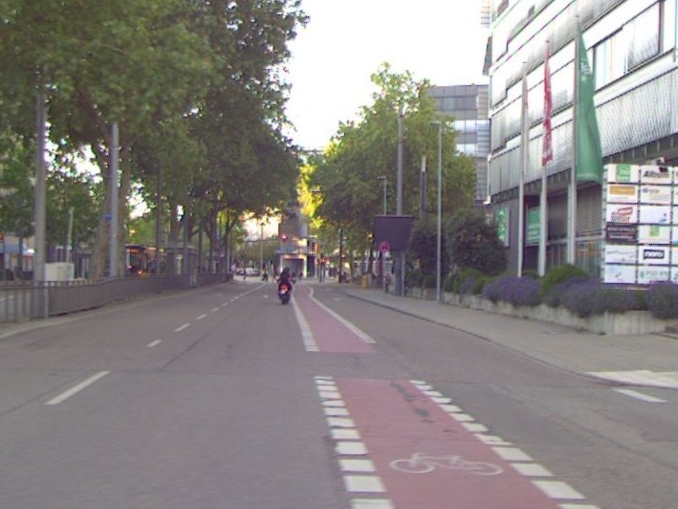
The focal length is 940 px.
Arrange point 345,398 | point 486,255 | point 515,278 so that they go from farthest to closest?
point 486,255, point 515,278, point 345,398

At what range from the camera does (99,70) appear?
64.8 feet

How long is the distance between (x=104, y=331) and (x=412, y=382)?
8.23 m

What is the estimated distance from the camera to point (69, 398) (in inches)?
389

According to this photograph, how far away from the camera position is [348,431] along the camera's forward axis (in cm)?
863

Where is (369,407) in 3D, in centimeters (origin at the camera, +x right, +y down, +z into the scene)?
(33, 159, 1011)

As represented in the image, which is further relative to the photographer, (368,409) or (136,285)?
(136,285)

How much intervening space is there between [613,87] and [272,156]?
34.3 metres

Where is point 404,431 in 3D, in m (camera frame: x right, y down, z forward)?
(0.61, 1.59, 8.79)

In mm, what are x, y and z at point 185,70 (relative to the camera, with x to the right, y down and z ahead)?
(-3236, -3720, 19984)

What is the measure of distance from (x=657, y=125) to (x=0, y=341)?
3132cm

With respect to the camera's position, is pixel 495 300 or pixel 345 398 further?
pixel 495 300

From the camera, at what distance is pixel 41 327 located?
19.1 m

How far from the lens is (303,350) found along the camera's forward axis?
53.3 ft

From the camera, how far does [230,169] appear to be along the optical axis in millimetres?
67441

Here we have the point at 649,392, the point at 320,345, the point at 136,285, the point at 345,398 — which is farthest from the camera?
the point at 136,285

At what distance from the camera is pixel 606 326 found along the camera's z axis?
2311cm

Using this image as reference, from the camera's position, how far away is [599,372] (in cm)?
1528

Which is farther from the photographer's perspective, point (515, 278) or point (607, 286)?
point (515, 278)

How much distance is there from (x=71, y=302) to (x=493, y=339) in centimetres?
1320

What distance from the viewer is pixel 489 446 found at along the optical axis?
816 centimetres

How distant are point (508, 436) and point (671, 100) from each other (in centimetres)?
3333

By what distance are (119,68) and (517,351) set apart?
9.89 m
